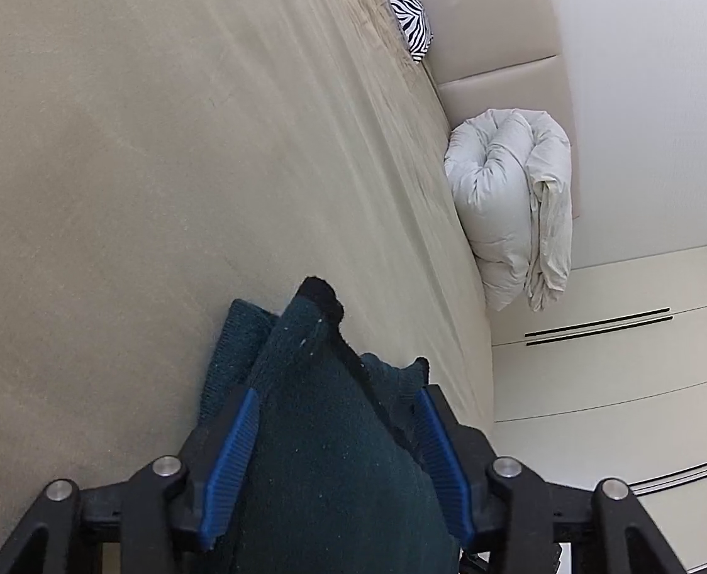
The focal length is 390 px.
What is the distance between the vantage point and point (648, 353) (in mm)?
1717

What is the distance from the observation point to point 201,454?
77 millimetres

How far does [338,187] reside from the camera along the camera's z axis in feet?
0.921

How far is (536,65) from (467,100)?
0.352 m

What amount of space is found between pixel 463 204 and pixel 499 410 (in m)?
1.304

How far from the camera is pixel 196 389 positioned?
0.398ft

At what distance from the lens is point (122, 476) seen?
8.4cm

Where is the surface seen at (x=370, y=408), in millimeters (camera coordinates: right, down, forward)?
(11, 75, 231)

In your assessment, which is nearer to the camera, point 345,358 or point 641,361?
point 345,358

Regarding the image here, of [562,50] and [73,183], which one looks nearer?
[73,183]

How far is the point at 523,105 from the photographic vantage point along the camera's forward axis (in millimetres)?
1403

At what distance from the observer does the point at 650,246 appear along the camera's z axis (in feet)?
6.683

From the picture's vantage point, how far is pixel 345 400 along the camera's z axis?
0.668 ft

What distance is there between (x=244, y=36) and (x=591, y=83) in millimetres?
1864

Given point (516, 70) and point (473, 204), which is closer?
point (473, 204)

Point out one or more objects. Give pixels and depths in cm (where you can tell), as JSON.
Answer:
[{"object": "bed", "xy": [52, 140], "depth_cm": 7.7}, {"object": "teal garment", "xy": [335, 486]}]

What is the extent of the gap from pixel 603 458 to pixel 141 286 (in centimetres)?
211.4

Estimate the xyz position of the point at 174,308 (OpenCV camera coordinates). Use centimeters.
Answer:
(-5.9, 0.7, 11.9)
